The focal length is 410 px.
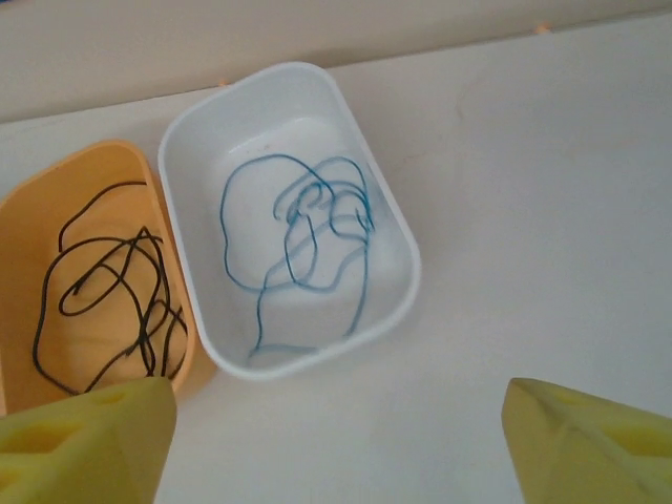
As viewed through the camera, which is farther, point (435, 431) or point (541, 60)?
point (541, 60)

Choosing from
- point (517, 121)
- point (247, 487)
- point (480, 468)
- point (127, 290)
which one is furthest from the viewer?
point (127, 290)

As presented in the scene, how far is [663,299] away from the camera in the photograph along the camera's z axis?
0.29 m

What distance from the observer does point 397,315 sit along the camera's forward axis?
0.26 m

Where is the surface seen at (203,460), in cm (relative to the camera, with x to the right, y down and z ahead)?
(-10.3, 16.4, 32.3)

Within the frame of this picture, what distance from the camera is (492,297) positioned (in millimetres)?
315

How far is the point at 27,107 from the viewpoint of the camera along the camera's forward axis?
1.590 feet

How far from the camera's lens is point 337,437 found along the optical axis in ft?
1.01

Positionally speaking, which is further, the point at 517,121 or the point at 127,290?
the point at 127,290

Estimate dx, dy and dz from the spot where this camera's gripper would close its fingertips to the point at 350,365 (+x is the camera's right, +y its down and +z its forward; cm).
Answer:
(1.1, 5.5, 22.8)

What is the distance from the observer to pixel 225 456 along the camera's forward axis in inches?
12.62

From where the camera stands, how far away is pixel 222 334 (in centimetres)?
30.4

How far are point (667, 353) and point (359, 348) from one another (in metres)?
0.21

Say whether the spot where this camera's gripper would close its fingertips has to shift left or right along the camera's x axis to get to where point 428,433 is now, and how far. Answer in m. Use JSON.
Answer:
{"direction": "right", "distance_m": 0.067}

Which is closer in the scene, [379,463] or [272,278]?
[379,463]

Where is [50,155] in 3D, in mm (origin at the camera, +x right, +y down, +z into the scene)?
(-323, -110, 466)

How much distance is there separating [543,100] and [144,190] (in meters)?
0.38

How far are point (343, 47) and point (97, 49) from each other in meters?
0.25

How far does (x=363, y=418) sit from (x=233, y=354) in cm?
10.8

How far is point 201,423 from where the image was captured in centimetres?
33.3

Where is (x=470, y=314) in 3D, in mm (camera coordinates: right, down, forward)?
(105, 48, 315)

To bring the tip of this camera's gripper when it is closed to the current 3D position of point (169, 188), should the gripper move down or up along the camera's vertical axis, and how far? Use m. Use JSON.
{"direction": "up", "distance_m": 0.085}

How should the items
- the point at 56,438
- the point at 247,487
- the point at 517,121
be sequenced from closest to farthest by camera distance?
the point at 56,438 < the point at 247,487 < the point at 517,121

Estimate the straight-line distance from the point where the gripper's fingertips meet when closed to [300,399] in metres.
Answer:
0.24

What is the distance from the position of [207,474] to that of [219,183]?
252mm

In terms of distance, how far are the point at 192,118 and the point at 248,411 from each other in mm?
253

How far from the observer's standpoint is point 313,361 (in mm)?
265
